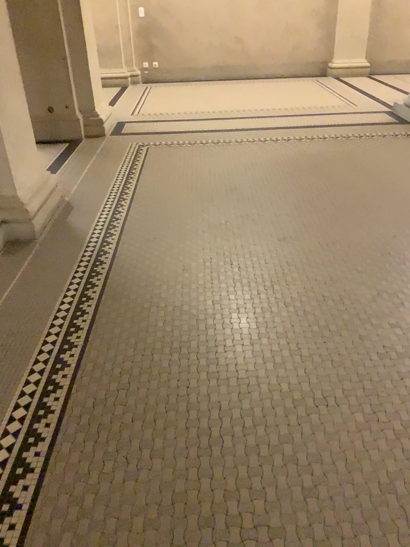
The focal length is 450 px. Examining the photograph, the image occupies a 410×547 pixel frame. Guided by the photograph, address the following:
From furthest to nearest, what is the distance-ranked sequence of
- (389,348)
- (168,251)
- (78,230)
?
1. (78,230)
2. (168,251)
3. (389,348)

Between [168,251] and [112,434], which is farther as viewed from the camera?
[168,251]

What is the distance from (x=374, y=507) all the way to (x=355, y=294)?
3.68ft

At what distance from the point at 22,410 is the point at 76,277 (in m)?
0.95

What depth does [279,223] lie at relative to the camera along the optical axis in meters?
3.00

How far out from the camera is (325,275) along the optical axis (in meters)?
2.44

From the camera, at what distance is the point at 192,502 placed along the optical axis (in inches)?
53.7

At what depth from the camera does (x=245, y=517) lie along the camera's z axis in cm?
132

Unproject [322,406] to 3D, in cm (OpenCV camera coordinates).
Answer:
(43, 48, 166)

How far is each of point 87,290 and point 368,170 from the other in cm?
266

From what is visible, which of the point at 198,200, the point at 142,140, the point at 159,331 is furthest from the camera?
the point at 142,140

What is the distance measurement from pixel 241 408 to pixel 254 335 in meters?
0.43

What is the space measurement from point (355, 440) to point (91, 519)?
87 centimetres

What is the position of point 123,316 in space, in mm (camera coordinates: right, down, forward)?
(-392, 204, 2182)

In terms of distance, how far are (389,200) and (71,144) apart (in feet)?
11.0

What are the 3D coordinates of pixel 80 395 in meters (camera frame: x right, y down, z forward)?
(-0.48, 0.47, 1.75)

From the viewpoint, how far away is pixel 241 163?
409cm

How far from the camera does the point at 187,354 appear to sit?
1931mm

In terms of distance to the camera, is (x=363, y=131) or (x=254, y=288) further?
(x=363, y=131)

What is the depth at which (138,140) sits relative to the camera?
492cm

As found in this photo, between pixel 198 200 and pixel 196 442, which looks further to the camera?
pixel 198 200

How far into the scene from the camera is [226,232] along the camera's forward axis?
115 inches

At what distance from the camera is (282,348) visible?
1.95m
